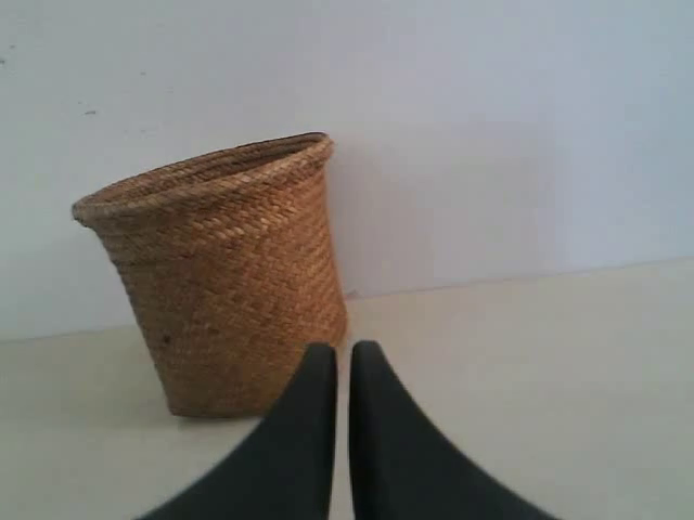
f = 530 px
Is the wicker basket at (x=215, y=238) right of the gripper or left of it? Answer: From what I can see, left.
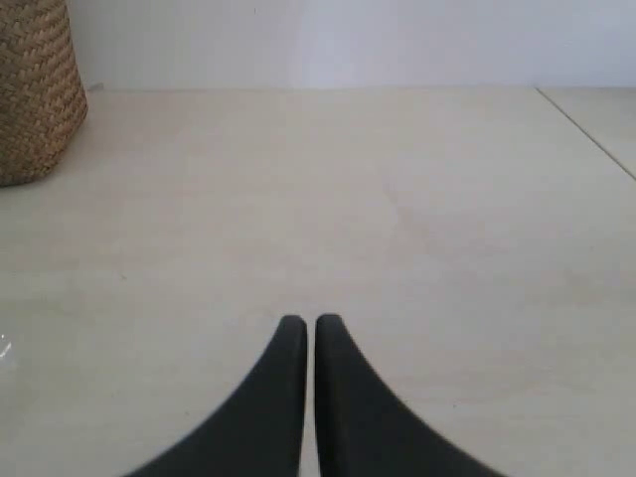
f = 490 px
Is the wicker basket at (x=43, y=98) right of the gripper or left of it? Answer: From what I can see, left.
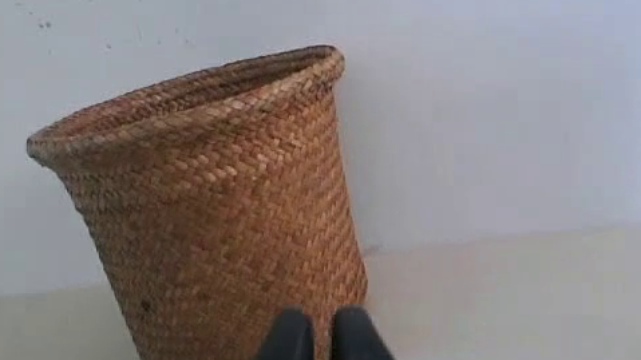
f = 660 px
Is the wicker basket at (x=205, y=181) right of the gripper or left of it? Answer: From what I can see, left.
